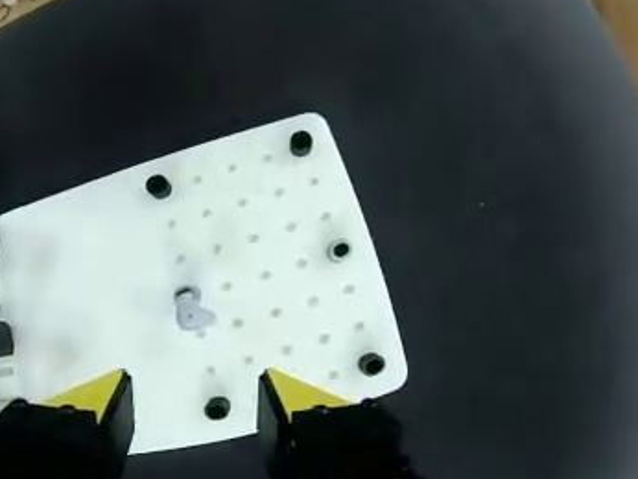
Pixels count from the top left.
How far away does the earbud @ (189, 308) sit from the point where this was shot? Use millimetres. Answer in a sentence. I'd say 159 mm.
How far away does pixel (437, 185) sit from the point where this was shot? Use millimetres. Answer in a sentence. I'd say 224 mm.
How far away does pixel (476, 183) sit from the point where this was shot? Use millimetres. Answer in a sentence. I'd say 228 mm.
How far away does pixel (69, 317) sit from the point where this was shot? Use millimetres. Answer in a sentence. I'd say 178 mm.
